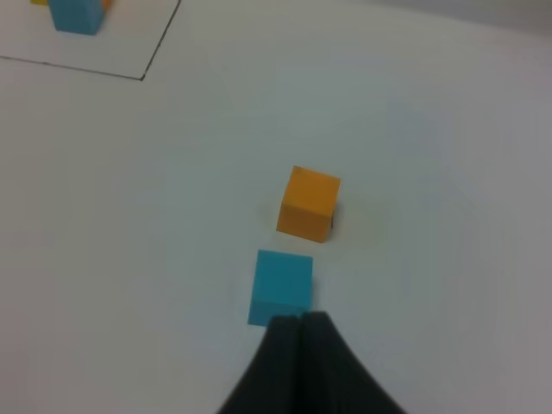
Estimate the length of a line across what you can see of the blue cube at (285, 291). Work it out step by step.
Real size ~ 3.9 cm
Edge pixels: (253, 286), (311, 295)
Apparent size = sqrt((311 - 253)**2 + (295 - 286)**2) = 59 px
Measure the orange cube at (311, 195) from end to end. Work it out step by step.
Real size ~ 5.4 cm
Edge pixels: (299, 237), (318, 173)
Apparent size = sqrt((318 - 299)**2 + (237 - 173)**2) = 67 px
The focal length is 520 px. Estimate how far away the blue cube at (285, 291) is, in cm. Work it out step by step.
Distance = focal length * real size / apparent size = 520 * 3.9 / 59 = 34.4 cm
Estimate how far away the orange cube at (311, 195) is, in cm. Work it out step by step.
Distance = focal length * real size / apparent size = 520 * 5.4 / 67 = 41.9 cm
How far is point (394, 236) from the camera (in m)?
0.440
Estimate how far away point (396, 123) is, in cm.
52.7
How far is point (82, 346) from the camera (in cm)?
35.2
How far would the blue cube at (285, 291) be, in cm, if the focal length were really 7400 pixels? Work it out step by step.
Distance = focal length * real size / apparent size = 7400 * 3.9 / 59 = 489.2 cm
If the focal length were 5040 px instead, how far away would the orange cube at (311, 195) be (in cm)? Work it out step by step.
Distance = focal length * real size / apparent size = 5040 * 5.4 / 67 = 406.2 cm
